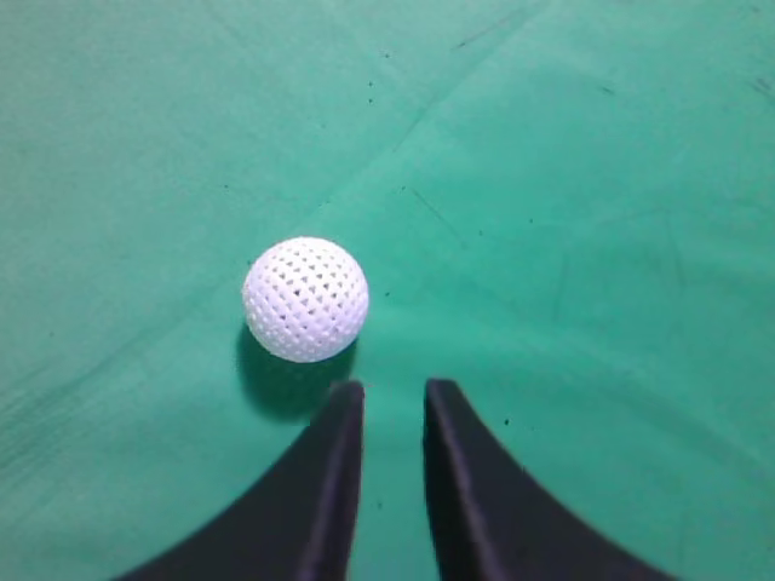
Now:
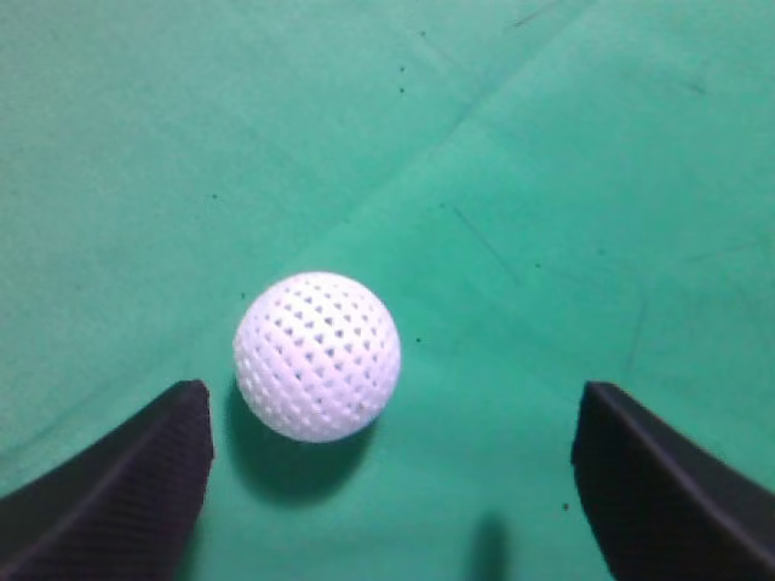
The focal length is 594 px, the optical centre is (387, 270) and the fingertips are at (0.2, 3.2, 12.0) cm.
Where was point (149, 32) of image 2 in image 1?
[175, 63]
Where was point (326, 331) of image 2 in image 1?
[310, 275]
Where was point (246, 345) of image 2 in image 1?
[251, 288]
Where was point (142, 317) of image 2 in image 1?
[172, 279]
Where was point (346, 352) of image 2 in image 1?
[325, 290]
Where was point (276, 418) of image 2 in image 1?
[273, 339]
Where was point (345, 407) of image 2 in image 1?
[324, 329]
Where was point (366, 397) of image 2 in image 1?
[340, 323]
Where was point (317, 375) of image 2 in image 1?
[304, 306]
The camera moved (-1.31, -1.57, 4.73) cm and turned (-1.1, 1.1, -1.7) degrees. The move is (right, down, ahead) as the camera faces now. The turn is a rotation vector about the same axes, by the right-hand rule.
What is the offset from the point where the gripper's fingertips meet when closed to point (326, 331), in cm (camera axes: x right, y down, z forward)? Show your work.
Same point in image 1: (310, 275)
Lens distortion: small
With the camera's turn undone = (310, 275) rotated by (1.1, -1.1, 1.7) degrees = (298, 261)
Shift in y = 261 − 331 = -70 px
Pixels from centre = 261 − 270 = -9 px
Depth = (focal length × move down − pixels from centre × move ahead) ÷ shift = (594 × (-1.57) − (-9) × 4.73) ÷ (-70) = (-932.58 − (-42.57)) ÷ (-70) = -890.01 ÷ (-70) = 12.7 cm
Right of the camera = (x − centre x) × depth ÷ focal length = (326 − 387) × 12.7 ÷ 594 = -1.3 cm
Down from the camera = (y − centre y) × depth ÷ focal length = (331 − 270) × 12.7 ÷ 594 = 1.3 cm
From the fingertips = (right, down, depth) − fingertips = (-1.3, 1.3, 12.7) − (0.2, 3.2, 12.0) = (-1.5, -1.9, 0.7) cm
Between the fingers? maybe
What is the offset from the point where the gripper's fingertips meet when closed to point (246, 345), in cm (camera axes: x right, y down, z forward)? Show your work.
Same point in image 1: (251, 288)
Lens distortion: small
With the camera's turn undone = (251, 288) rotated by (1.1, -1.1, 1.7) degrees = (239, 272)
Shift in y = 272 − 345 = -73 px
Pixels from centre = 272 − 270 = 2 px
Depth = (focal length × move down − pixels from centre × move ahead) ÷ shift = (594 × (-1.57) − 2 × 4.73) ÷ (-73) = (-932.58 − 9.46) ÷ (-73) = -942.04 ÷ (-73) = 12.9 cm
Right of the camera = (x − centre x) × depth ÷ focal length = (246 − 387) × 12.9 ÷ 594 = -3.1 cm
Down from the camera = (y − centre y) × depth ÷ focal length = (345 − 270) × 12.9 ÷ 594 = 1.6 cm
From the fingertips = (right, down, depth) − fingertips = (-3.1, 1.6, 12.9) − (0.2, 3.2, 12.0) = (-3.3, -1.6, 0.9) cm
Between the fingers? maybe
